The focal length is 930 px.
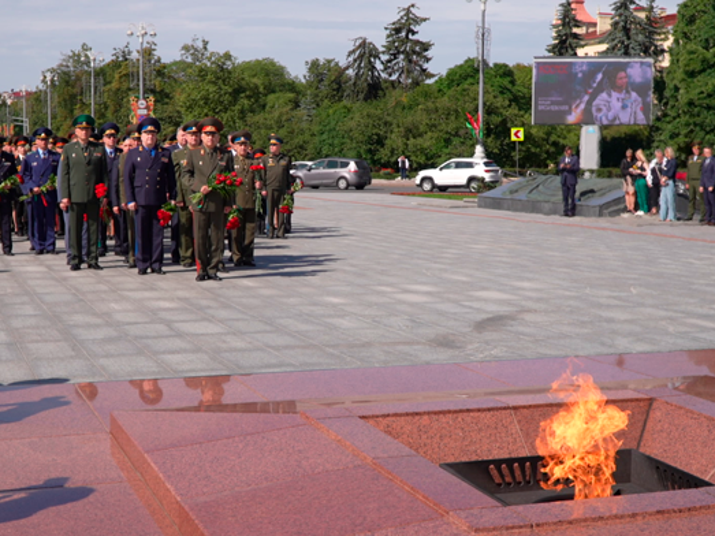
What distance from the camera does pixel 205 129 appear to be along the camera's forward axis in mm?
11545

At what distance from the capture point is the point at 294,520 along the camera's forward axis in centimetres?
340

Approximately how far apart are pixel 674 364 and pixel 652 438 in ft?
6.62

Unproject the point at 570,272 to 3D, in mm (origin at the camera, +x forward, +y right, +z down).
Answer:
(12618, 2893, 65)

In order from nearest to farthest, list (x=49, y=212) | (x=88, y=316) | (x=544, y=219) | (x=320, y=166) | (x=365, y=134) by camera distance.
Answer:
(x=88, y=316) → (x=49, y=212) → (x=544, y=219) → (x=320, y=166) → (x=365, y=134)

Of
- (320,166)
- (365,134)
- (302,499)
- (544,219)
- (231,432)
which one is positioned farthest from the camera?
(365,134)

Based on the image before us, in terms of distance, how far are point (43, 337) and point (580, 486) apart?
496 cm

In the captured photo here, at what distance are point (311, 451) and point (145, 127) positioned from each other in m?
8.82

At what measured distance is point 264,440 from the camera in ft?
14.3

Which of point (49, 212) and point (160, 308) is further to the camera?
point (49, 212)

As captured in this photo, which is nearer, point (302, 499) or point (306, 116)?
point (302, 499)

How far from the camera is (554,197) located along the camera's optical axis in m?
27.0

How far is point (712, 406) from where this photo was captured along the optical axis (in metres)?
4.84

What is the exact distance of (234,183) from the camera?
11.5 m

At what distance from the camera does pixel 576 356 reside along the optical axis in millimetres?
7161

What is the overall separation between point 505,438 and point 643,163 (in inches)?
836

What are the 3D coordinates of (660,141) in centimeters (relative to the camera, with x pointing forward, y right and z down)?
(5780, 1883, -785)

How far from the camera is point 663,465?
471 centimetres

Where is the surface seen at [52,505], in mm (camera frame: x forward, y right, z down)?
(3976, -1317, 1025)

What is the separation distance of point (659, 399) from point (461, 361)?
216cm

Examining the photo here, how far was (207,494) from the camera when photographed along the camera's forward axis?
3663 mm

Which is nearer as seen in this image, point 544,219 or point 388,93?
point 544,219

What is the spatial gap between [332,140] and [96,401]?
2314 inches
